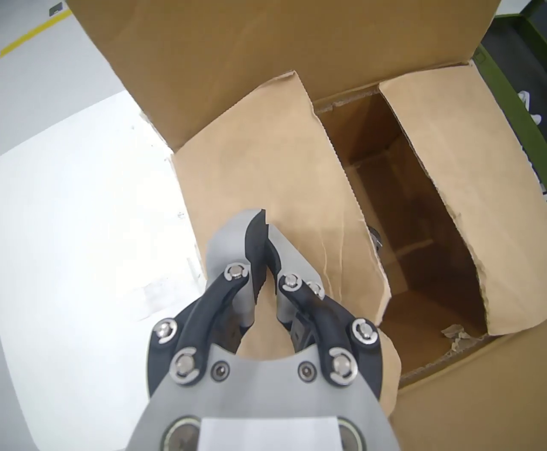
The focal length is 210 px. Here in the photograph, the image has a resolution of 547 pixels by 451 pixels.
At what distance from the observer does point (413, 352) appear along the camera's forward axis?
16.3cm

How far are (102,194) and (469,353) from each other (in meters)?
0.511

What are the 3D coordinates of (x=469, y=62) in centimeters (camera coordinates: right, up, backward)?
(20.5, 16.8, -18.0)

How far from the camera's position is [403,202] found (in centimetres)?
32.0

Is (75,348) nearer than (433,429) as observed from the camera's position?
No

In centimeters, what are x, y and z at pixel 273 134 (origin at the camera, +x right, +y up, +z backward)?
(0.5, 7.1, -15.4)

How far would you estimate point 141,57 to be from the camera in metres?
0.112

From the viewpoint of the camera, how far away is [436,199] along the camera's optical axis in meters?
0.280

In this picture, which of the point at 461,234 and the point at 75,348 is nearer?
the point at 461,234

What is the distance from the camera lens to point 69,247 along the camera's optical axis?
13.09 inches

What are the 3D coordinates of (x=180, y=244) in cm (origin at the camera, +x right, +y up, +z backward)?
(-13.9, -2.6, -32.8)

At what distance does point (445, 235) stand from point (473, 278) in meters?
0.066

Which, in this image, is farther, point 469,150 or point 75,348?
point 75,348

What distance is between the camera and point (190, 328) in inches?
2.79

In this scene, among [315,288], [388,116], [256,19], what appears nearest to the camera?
[315,288]

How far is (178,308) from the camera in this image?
12.29 inches

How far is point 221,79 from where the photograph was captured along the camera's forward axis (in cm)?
13.9

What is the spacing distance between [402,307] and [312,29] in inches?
12.04

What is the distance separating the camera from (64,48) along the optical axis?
41.5cm

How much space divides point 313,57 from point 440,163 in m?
0.132

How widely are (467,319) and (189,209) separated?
268 mm

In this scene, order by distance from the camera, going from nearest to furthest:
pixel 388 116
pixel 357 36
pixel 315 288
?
pixel 315 288 → pixel 357 36 → pixel 388 116

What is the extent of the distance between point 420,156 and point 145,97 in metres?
0.212
